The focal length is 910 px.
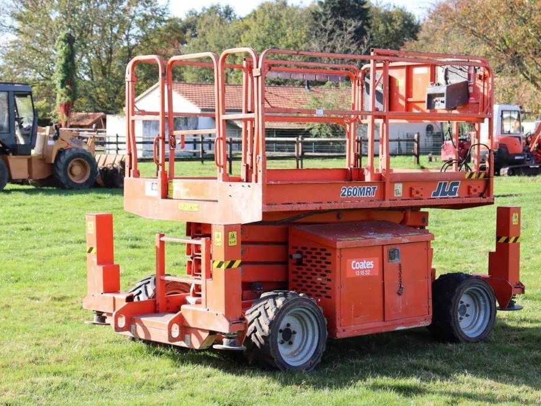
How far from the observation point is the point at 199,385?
23.8 feet

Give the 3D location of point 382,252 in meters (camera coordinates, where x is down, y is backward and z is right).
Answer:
(0.45, -8.36, 1.03)

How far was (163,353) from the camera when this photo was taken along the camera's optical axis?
8.34 meters

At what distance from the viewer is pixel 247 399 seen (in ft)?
22.5

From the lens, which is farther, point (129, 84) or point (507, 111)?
point (507, 111)

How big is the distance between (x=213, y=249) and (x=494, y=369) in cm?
274

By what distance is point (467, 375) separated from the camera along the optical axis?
7.75 m

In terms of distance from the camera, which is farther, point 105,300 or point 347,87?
point 347,87

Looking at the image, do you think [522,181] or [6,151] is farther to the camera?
[522,181]

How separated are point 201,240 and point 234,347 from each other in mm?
954

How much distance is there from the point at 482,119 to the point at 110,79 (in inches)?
2161

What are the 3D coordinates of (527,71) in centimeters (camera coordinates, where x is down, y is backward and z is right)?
(-527, -3626, 1029)

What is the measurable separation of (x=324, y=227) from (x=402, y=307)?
1059 millimetres

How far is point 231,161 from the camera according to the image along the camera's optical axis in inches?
1042

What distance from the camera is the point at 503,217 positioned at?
32.3ft

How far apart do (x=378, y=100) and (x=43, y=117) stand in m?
52.1

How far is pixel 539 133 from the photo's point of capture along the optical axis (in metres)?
34.3

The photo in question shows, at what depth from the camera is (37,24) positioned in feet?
199

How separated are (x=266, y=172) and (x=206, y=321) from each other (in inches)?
53.8

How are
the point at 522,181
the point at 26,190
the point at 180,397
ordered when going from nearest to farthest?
the point at 180,397, the point at 26,190, the point at 522,181

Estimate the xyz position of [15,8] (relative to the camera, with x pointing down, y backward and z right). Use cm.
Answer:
(-1333, -6250, -1748)

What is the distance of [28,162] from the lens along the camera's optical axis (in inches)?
939

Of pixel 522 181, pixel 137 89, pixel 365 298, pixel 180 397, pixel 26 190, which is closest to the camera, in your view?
pixel 180 397
